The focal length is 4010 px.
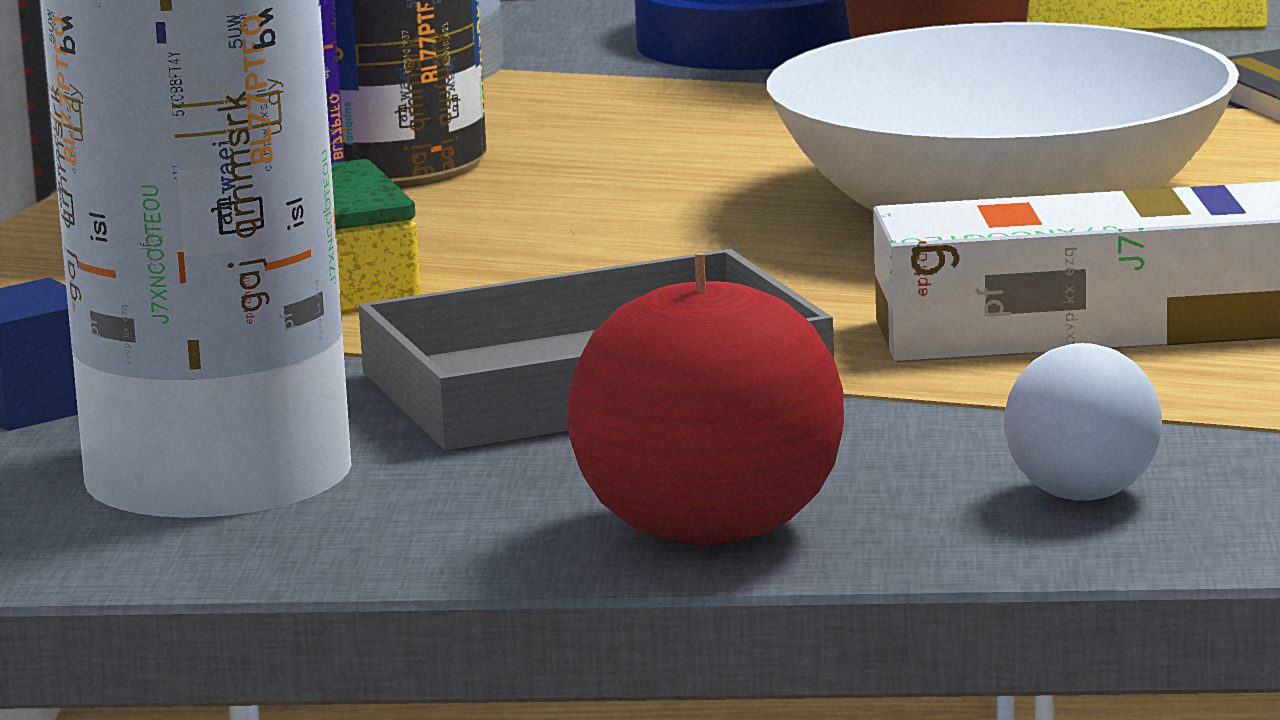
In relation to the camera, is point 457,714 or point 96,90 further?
point 457,714

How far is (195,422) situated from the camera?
3.603 ft

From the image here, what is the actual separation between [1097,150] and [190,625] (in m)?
0.376

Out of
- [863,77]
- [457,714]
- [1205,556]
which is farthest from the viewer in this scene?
[457,714]

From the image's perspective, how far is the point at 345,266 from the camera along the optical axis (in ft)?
4.174

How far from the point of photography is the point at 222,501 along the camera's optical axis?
3.628 feet

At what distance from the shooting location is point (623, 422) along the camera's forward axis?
1.039m

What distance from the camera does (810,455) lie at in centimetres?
104.5

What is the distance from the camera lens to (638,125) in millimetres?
1488

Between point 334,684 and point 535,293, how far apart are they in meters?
0.217

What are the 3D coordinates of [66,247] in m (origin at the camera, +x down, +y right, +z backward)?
(-0.031, -0.158, -1.107)

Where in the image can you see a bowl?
(1001, 100)

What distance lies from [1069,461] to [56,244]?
440 millimetres

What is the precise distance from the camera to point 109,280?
3.585ft

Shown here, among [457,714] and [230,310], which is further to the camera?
[457,714]

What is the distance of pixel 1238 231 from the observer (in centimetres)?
120.1

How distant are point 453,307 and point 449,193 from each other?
0.193m

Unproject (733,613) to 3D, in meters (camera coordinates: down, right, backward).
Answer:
(0.065, 0.024, -1.033)
